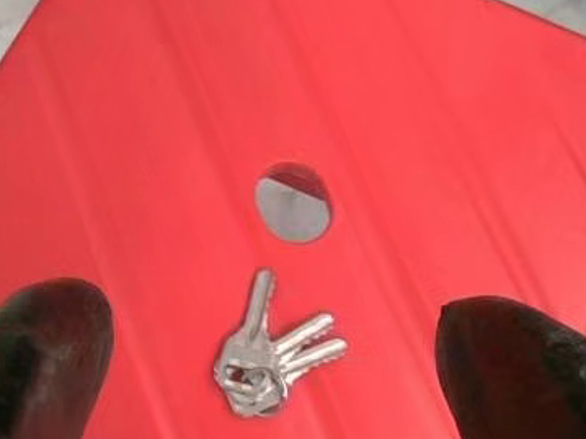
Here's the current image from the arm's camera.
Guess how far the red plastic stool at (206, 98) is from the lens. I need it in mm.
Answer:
272 millimetres
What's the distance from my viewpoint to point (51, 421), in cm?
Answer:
6.9 centimetres
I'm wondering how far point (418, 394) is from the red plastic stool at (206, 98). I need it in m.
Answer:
0.144 metres
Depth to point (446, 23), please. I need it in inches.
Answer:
11.9 inches
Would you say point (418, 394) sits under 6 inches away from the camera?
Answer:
no
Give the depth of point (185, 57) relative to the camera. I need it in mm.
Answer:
278 millimetres
